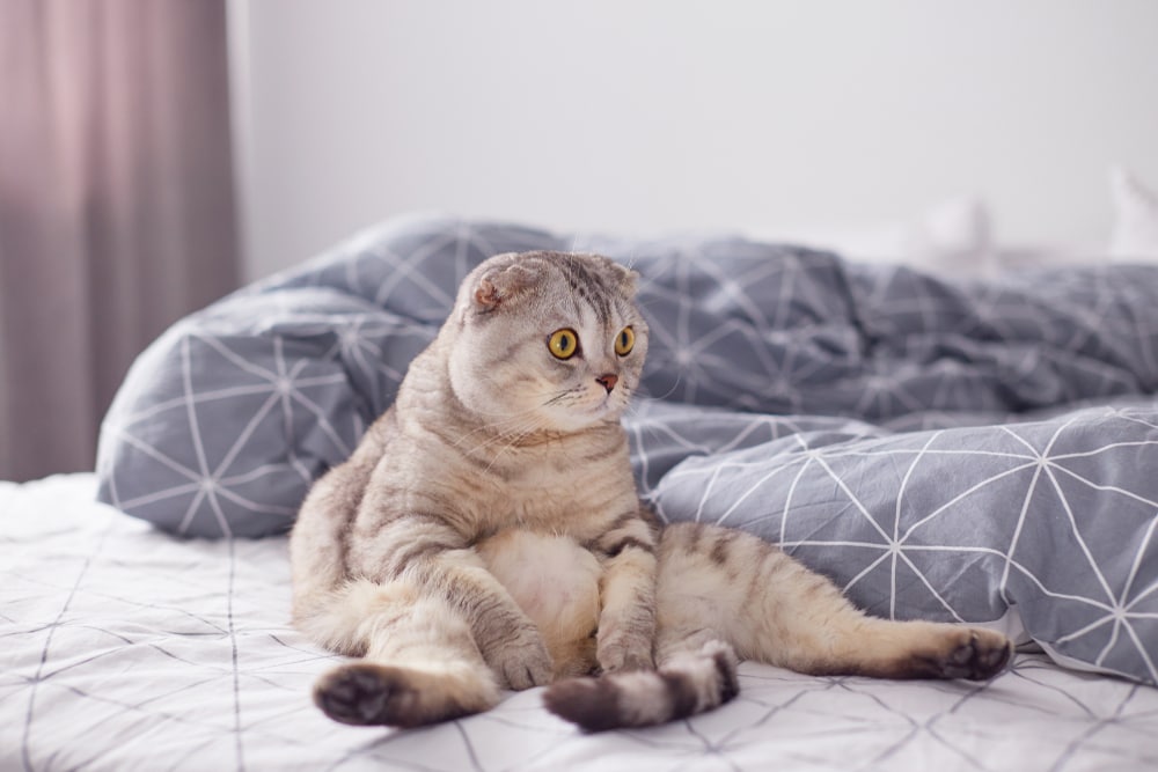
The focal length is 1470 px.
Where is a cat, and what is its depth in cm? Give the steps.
Position in the image: (556, 536)
Edge pixels: (347, 461), (990, 675)
Size in the image = sqrt((990 - 347)^2 + (675 - 461)^2) = 678 px
Physical size: about 36.0 cm
Depth = focal length * physical size / size in the image = 1470 * 36.0 / 678 = 78.1 cm
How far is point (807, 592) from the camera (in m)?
0.757
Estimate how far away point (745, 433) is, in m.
0.948
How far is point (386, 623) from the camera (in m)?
0.731
